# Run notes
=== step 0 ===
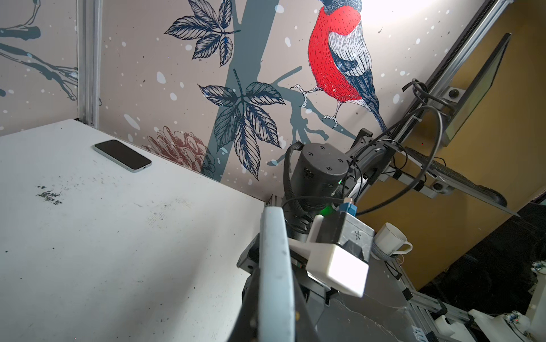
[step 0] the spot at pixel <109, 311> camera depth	316 millimetres.
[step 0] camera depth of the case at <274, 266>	71 millimetres.
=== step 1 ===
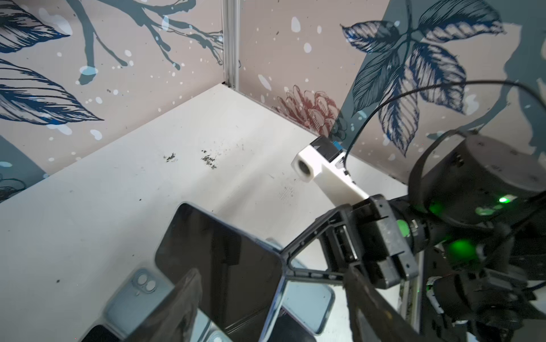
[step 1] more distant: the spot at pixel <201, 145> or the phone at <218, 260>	The spot at pixel <201, 145>.
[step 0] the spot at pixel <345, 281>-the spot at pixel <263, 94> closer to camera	The spot at pixel <345, 281>.
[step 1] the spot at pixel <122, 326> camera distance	281 millimetres.
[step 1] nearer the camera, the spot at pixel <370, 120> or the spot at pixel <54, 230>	The spot at pixel <54, 230>.
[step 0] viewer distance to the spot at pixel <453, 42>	556 millimetres.
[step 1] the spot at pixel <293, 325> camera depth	304 millimetres.
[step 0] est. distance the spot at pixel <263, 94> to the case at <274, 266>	606 millimetres.
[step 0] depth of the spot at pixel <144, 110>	676 millimetres.
